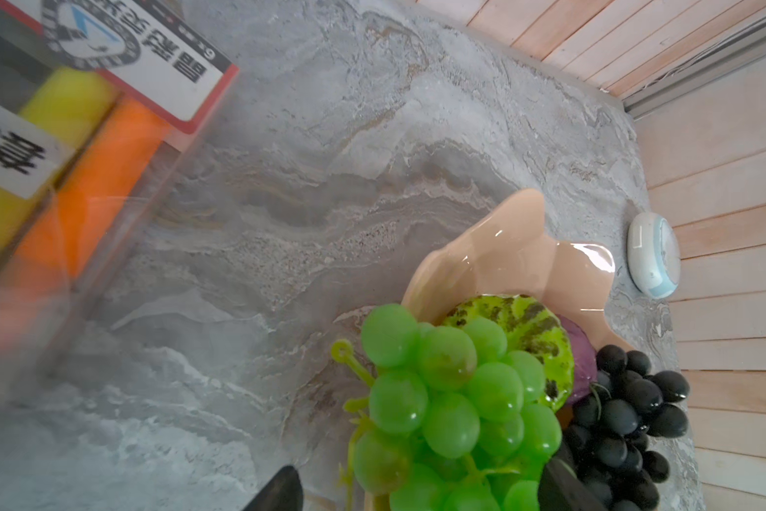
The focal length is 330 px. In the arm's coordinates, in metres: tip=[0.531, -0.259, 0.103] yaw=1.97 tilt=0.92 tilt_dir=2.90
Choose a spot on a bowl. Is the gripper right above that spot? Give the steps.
Bowl: pixel (555, 281)
Going straight down, the gripper lands at: (399, 476)
Error right in the image ≈ 0.153 m
Error up in the image ≈ 0.088 m
Image right, in the arm's axes = (cos(yaw), sin(yaw)) = (cos(1.97), sin(1.97)) = (-0.389, 0.921)
Image up, in the arm's axes = (-sin(yaw), cos(yaw)) = (-0.921, -0.389)
Move = error right × image right + error up × image up = 0.153 × (-0.389, 0.921) + 0.088 × (-0.921, -0.389) = (-0.141, 0.107) m
New position = tip + move = (0.531, -0.259) + (-0.141, 0.107) = (0.390, -0.152) m
Distance to move = √((-0.141)² + 0.107²) = 0.177 m
Lined up (within 0.02 m)? 0.177 ≥ 0.02, so no
